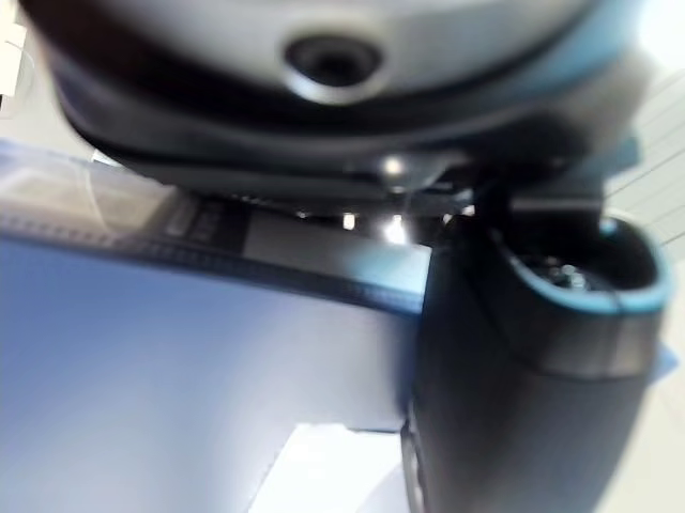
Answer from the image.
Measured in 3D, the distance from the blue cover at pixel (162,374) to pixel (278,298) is 4.0 cm.
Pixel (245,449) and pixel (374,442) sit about 4.0 cm from each other.
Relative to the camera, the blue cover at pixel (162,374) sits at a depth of 8.3 cm.
